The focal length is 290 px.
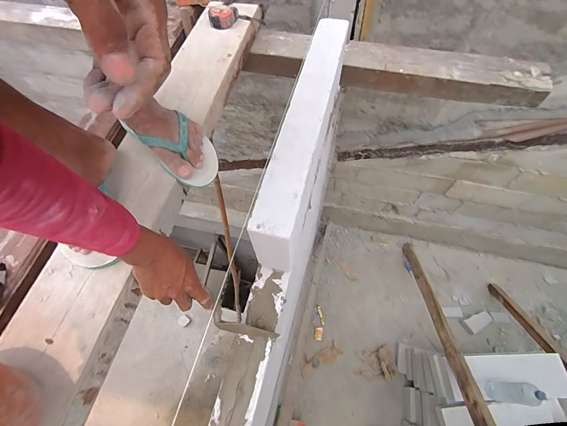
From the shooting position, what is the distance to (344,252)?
256.1 cm

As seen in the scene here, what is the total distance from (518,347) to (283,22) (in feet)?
8.45

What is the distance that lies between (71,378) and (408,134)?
5.493 ft

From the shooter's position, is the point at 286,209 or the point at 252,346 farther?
the point at 252,346

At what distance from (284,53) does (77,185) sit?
0.74 meters

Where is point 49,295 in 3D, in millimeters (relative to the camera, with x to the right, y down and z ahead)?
(-372, 130, 460)

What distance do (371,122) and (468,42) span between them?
55.0 centimetres

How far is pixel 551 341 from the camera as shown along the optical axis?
6.541ft

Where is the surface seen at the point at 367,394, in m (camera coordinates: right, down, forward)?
(0.578, 1.238, 1.984)

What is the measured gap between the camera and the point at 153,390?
6.768 ft

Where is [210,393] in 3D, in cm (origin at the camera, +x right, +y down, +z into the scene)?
(-53.6, 132.0, 211.9)

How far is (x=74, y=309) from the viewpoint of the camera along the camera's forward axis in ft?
1.47

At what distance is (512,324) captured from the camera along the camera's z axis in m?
2.14

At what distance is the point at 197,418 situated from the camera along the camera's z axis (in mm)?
2025

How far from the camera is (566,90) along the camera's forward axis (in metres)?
1.14

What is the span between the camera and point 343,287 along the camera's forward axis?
2.42 m

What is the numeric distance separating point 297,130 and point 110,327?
0.46 meters

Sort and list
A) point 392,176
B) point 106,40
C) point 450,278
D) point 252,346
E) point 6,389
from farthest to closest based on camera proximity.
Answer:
1. point 450,278
2. point 392,176
3. point 252,346
4. point 6,389
5. point 106,40

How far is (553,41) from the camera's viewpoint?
3.411ft

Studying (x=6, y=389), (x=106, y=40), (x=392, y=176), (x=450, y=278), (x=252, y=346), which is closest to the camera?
(x=106, y=40)

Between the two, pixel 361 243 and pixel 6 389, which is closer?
pixel 6 389

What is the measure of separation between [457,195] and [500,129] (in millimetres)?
601

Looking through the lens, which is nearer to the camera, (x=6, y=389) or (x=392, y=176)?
(x=6, y=389)
